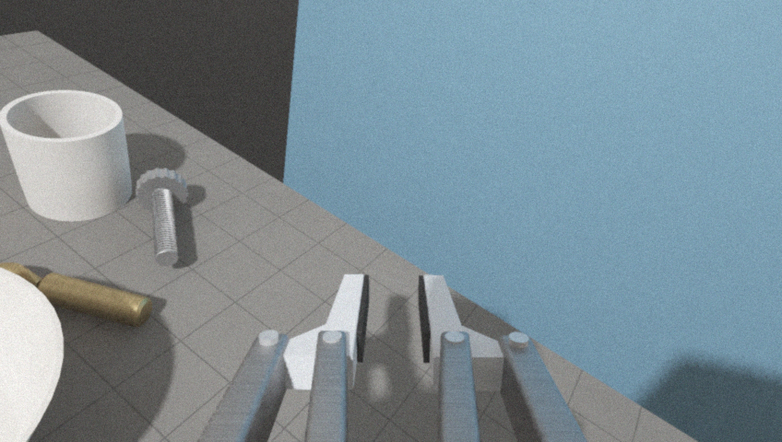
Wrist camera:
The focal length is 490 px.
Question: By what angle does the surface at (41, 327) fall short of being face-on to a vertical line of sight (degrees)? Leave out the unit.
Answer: 65

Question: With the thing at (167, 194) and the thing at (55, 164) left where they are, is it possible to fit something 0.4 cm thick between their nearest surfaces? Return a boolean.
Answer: true

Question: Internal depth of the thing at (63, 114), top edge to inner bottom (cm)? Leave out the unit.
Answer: 4.3

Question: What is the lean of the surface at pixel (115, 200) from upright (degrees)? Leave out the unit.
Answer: 2

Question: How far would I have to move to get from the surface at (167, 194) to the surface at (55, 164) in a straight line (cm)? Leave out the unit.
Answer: 4.7

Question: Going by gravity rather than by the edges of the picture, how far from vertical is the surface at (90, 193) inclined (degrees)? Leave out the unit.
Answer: 1

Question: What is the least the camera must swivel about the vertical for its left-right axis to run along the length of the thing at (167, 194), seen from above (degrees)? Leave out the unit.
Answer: 69

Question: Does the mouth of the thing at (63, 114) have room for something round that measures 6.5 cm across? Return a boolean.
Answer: false

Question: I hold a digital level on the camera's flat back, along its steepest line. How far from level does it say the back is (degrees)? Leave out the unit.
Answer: 52

